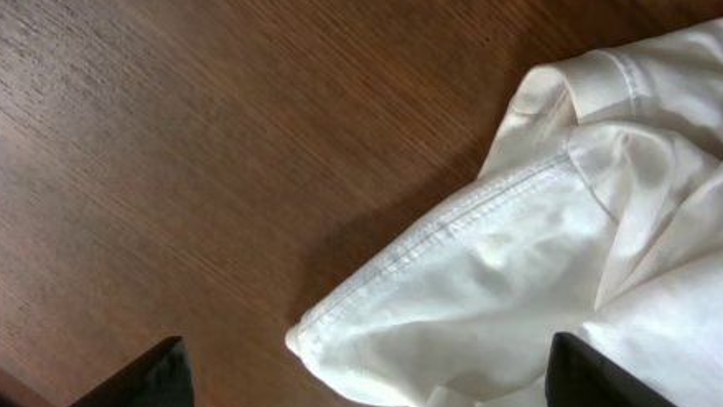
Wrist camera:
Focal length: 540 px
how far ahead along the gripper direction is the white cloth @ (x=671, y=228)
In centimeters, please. It's 7.5 centimetres.
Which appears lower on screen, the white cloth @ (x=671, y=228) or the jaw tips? The jaw tips are lower in the shot.
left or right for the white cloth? Easy: right.
